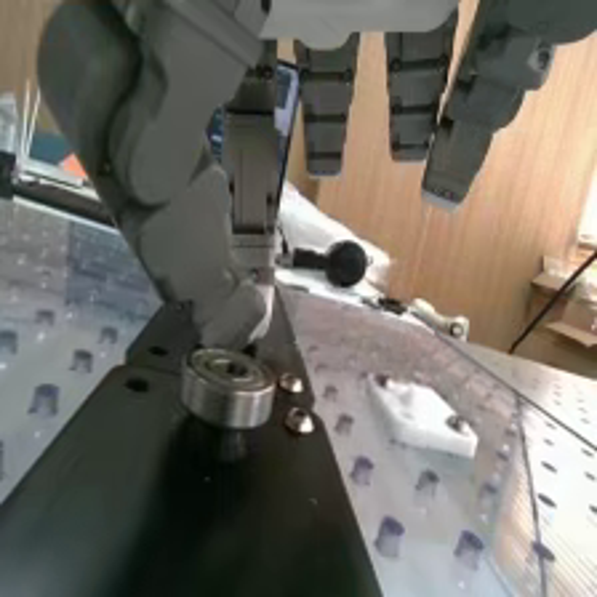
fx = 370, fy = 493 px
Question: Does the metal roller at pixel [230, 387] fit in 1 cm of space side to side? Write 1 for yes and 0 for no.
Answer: 0

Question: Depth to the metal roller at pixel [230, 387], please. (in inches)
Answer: Around 3.4 in.

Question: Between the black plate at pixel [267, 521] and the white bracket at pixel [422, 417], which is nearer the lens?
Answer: The black plate.

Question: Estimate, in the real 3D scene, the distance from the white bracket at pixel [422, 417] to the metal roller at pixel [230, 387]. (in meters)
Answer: Around 0.100 m.

